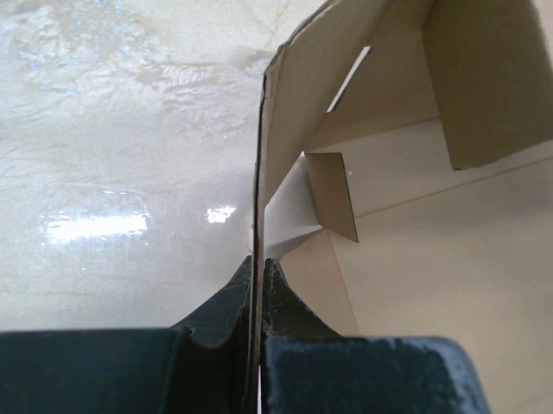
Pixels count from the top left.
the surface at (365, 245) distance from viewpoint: 25.7 cm.
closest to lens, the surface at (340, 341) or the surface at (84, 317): The surface at (340, 341).
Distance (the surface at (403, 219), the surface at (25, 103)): 28.4 cm.
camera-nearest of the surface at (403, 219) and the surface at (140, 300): The surface at (140, 300).
